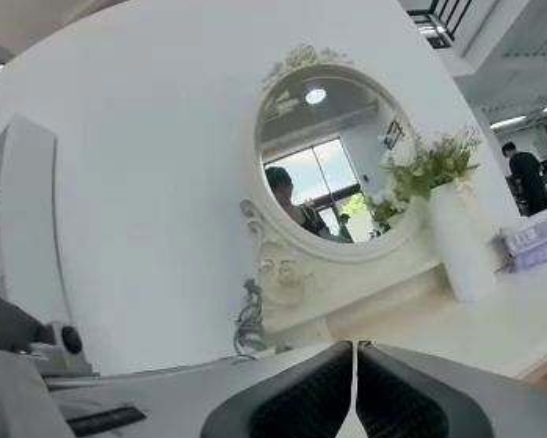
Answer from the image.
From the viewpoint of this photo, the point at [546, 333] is 0.14 metres away.
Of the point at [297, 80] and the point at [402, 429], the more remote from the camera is the point at [297, 80].
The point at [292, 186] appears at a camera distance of 0.68 metres.
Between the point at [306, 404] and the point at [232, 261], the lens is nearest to the point at [306, 404].
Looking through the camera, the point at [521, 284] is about 0.26 metres away.
